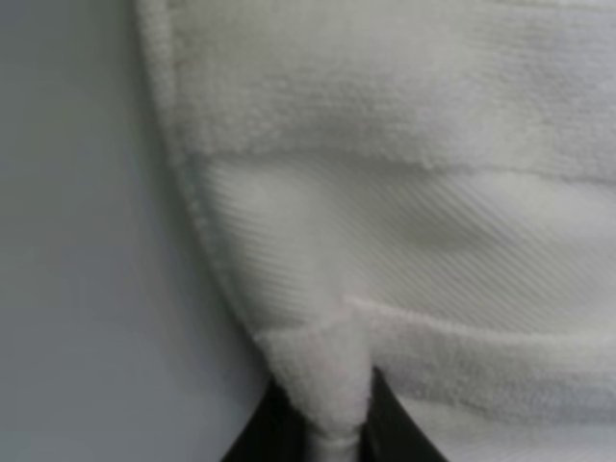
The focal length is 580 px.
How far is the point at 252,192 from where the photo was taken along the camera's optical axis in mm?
95

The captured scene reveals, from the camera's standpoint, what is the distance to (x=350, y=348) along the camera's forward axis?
0.319ft

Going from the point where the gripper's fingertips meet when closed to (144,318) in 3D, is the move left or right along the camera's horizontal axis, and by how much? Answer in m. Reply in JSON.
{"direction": "left", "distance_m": 0.033}

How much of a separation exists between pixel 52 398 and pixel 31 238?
31 mm

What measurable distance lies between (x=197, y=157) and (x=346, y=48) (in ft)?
0.095

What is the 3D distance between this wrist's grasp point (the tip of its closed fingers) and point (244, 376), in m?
0.021

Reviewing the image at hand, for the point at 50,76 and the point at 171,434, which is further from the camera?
the point at 171,434

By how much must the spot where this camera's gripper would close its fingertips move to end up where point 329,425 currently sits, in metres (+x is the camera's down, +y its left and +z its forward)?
(-0.003, 0.001, -0.034)

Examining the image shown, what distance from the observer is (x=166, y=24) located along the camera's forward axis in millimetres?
90

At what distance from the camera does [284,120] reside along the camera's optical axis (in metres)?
0.093

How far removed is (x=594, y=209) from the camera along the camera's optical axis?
98 millimetres

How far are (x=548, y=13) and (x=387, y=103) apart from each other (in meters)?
0.028

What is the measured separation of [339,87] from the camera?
0.091 metres

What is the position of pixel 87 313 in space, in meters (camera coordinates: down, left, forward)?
(0.014, 0.038, 0.102)

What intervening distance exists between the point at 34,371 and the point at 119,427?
0.019m

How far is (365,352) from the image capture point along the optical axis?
0.327ft

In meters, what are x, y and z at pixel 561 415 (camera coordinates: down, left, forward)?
(0.032, -0.046, 0.104)

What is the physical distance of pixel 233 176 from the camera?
0.310ft

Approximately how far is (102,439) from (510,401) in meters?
0.073

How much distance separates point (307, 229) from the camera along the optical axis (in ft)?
0.323

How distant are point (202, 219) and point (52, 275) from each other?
0.028 meters

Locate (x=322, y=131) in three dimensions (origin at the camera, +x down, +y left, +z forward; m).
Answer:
(-0.017, -0.003, 0.094)
